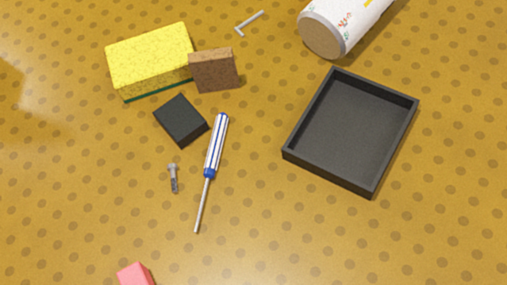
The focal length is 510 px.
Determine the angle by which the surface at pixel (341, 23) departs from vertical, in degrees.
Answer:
53
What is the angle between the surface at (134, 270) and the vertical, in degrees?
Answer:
89
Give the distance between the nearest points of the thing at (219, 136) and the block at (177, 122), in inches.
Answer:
0.2
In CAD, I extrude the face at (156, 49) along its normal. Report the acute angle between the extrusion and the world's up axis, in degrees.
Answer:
0
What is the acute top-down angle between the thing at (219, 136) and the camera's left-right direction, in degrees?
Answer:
80
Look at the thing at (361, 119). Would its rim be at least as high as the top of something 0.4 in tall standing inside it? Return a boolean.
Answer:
True
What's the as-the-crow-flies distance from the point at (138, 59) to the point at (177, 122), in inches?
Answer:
3.5
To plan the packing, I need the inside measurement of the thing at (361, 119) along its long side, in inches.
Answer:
4.1
